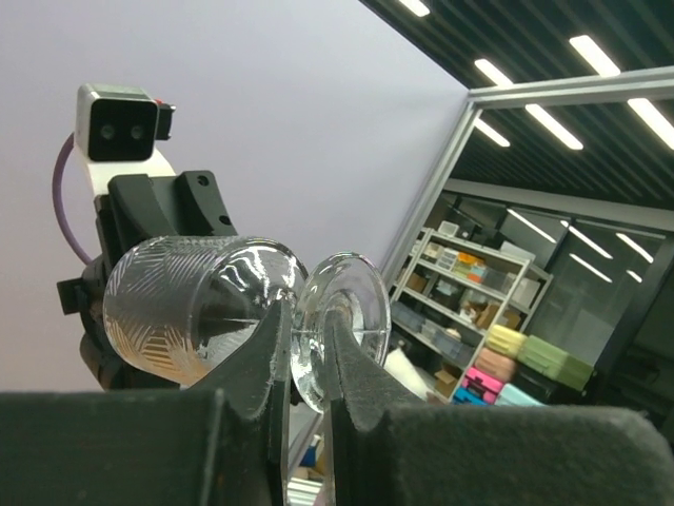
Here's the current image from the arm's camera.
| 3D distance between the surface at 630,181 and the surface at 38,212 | 419 centimeters |
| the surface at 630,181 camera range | 375 centimeters |
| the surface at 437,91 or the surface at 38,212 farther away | The surface at 437,91 |
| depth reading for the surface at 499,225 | 492 centimeters |
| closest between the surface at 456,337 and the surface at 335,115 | The surface at 335,115 |
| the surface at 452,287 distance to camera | 478 centimeters |
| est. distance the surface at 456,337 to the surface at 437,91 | 379 centimeters |
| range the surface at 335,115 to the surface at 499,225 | 443 centimeters |
